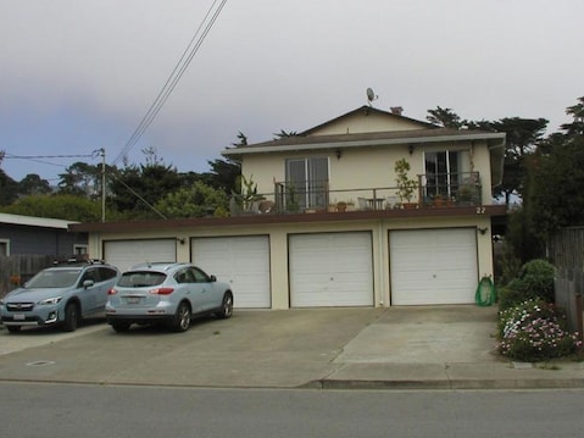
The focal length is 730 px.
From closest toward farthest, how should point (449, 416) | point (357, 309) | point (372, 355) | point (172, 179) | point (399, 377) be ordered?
1. point (449, 416)
2. point (399, 377)
3. point (372, 355)
4. point (357, 309)
5. point (172, 179)

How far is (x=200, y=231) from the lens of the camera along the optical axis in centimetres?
2315

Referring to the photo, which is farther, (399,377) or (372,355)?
(372,355)

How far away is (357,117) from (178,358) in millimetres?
18601

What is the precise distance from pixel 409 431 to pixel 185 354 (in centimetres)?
738

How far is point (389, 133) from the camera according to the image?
28021 millimetres

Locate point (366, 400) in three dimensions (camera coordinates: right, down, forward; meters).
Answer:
(0.98, 2.38, 9.59)

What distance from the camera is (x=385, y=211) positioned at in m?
21.3

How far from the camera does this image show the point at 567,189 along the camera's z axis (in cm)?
1878

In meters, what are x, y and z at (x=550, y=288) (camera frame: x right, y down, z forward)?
(5.53, 1.48, 15.44)

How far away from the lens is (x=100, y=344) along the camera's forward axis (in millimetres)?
15833

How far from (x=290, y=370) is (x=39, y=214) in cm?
3507

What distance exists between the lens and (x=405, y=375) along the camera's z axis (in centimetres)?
1107

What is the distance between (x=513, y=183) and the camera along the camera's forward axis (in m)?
55.7

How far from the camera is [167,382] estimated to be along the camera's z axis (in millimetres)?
11608

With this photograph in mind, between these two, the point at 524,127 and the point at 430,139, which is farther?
the point at 524,127

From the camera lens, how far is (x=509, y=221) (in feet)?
72.9

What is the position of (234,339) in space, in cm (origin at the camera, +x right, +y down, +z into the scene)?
(-124, 262, 1589)

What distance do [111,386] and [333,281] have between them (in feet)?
37.7

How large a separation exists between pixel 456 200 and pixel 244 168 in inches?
327

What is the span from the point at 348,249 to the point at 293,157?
5.83 m

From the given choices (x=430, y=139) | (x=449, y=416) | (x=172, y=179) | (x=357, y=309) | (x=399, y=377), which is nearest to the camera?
(x=449, y=416)

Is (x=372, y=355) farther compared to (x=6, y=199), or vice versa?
(x=6, y=199)
